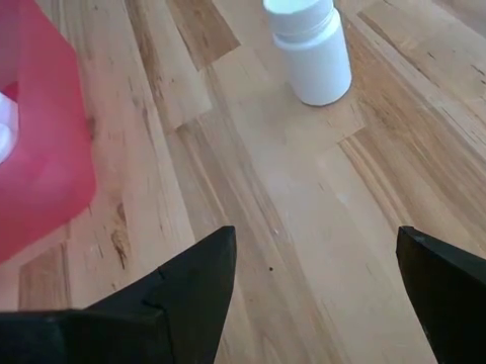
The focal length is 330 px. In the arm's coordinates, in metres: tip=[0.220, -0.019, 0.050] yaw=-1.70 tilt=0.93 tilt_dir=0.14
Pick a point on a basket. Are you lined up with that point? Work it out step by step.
Basket: at (16, 163)
Spot straight below the gripper: (351, 279)
Error right in the picture ≈ -0.175 m
Error up in the picture ≈ 0.064 m
Picture right, in the arm's axes = (cos(yaw), sin(yaw)) = (cos(-1.70), sin(-1.70)) = (-0.129, -0.992)
Picture up, in the arm's axes = (-sin(yaw), cos(yaw)) = (0.992, -0.129)
Move = error right * picture right + error up * picture up = -0.175 * (-0.129, -0.992) + 0.064 * (0.992, -0.129) = (0.086, 0.165) m
Target = tip + move = (0.220, -0.019) + (0.086, 0.165) = (0.306, 0.146) m
Distance to move = sqrt(0.086^2 + 0.165^2) = 0.186 m
Lined up (within 0.02 m)? 0.186 >= 0.02, so no
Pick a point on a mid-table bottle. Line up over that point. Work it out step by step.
Mid-table bottle: at (310, 51)
Spot straight below the gripper: (351, 279)
Error right in the picture ≈ -0.003 m
Error up in the picture ≈ 0.110 m
Picture right, in the arm's axes = (cos(yaw), sin(yaw)) = (cos(-1.70), sin(-1.70)) = (-0.129, -0.992)
Picture up, in the arm's axes = (-sin(yaw), cos(yaw)) = (0.992, -0.129)
Move = error right * picture right + error up * picture up = -0.003 * (-0.129, -0.992) + 0.110 * (0.992, -0.129) = (0.110, -0.011) m
Target = tip + move = (0.220, -0.019) + (0.110, -0.011) = (0.330, -0.030) m
Distance to move = sqrt(0.110^2 + (-0.011)^2) = 0.111 m
Lined up already (within 0.02 m)? 0.111 >= 0.02, so no
